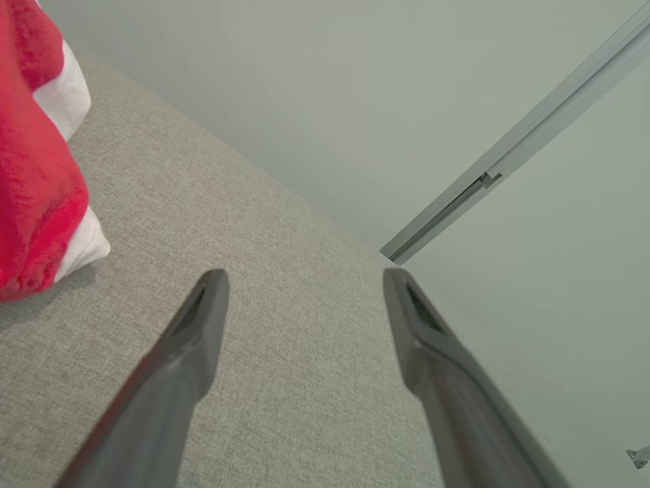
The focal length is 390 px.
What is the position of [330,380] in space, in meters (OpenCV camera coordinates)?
(0.004, 0.087, 0.245)

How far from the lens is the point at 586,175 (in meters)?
0.71

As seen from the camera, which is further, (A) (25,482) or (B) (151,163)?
(B) (151,163)

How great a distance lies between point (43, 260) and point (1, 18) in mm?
85

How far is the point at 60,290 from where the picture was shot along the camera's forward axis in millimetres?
173

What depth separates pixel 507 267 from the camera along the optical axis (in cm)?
81.3

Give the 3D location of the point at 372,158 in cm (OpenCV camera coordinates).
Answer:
(8.5, -15.2, 69.5)

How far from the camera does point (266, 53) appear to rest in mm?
604

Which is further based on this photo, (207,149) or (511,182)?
(511,182)

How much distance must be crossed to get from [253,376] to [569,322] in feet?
2.93

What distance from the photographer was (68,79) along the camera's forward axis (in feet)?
0.59

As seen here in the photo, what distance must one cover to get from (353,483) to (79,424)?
0.464 feet

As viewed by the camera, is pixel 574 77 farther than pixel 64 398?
Yes

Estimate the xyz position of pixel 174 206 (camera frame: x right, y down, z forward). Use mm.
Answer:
(-103, -26, 265)

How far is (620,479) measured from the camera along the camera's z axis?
51.7cm

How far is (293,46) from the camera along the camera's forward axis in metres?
0.60

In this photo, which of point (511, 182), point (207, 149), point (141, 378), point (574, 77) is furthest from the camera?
point (511, 182)

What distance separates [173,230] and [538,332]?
0.90 metres

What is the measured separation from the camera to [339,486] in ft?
0.66

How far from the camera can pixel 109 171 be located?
24.6cm

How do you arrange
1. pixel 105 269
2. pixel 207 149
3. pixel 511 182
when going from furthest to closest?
pixel 511 182 → pixel 207 149 → pixel 105 269

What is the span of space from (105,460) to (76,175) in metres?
0.14

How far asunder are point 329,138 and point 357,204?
0.450ft
